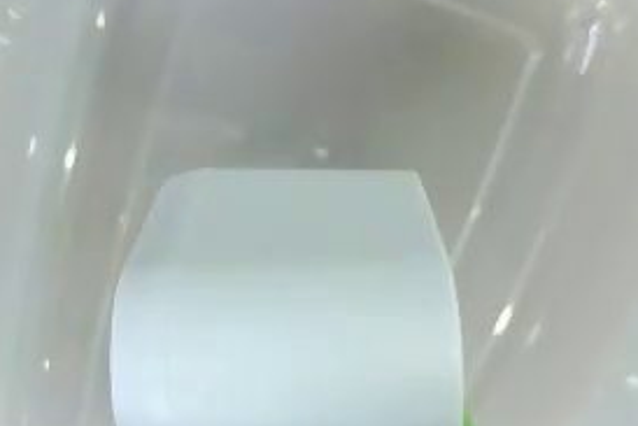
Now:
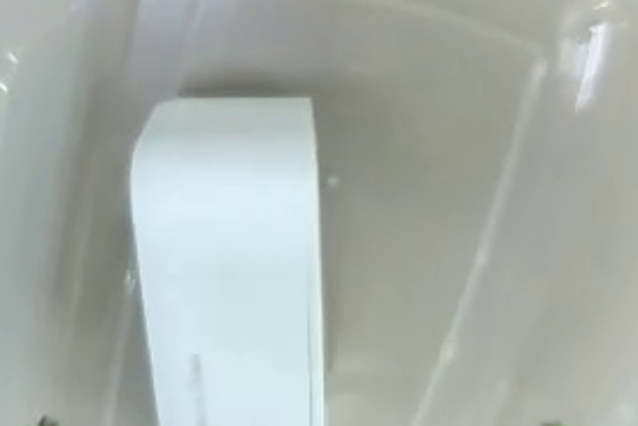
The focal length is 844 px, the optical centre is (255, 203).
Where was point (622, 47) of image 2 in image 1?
[617, 47]
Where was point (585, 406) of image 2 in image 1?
[553, 392]
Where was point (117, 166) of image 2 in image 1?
[115, 122]
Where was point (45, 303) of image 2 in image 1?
[39, 248]
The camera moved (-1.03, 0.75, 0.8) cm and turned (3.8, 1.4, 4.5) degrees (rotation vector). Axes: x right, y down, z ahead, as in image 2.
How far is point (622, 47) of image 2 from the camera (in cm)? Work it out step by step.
In image 1: (617, 47)
Lens distortion: too large to triangulate
Estimated depth ≈ 25.3 cm
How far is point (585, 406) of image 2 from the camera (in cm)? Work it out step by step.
In image 1: (553, 392)
Lens distortion: too large to triangulate
Estimated depth ≈ 28.7 cm
